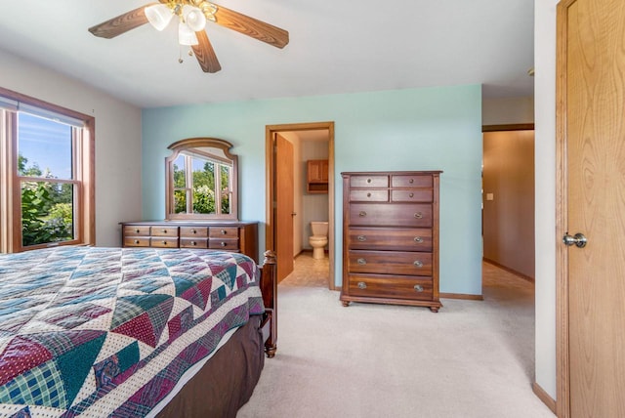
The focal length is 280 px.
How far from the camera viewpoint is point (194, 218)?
365 cm

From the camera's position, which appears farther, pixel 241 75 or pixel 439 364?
pixel 241 75

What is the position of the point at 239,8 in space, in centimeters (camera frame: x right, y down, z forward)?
(-48, -132, 185)

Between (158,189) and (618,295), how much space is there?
169 inches

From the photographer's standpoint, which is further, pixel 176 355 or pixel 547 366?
pixel 547 366

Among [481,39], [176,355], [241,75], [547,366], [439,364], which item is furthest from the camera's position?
[241,75]

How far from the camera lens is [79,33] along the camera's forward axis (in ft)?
6.97

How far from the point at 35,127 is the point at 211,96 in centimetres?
169

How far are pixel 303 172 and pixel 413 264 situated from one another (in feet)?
12.2

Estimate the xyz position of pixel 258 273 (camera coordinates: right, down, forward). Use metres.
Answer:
(-0.35, 0.41, 1.79)

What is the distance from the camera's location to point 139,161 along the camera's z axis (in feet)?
12.5

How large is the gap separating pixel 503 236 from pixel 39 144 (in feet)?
19.4

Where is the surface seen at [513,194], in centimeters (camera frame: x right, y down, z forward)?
(296, -21, 413)

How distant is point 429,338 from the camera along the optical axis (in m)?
2.21

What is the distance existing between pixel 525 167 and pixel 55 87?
221 inches

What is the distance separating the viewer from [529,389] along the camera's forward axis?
1611 millimetres

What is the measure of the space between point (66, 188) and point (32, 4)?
1763mm

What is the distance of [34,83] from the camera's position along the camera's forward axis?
256cm

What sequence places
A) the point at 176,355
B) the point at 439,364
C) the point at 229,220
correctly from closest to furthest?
the point at 176,355 → the point at 439,364 → the point at 229,220

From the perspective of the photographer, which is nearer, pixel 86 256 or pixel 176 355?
pixel 176 355

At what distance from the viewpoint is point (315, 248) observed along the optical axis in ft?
17.6

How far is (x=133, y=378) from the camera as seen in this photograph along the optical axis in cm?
80

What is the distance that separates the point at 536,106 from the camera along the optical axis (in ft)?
5.20
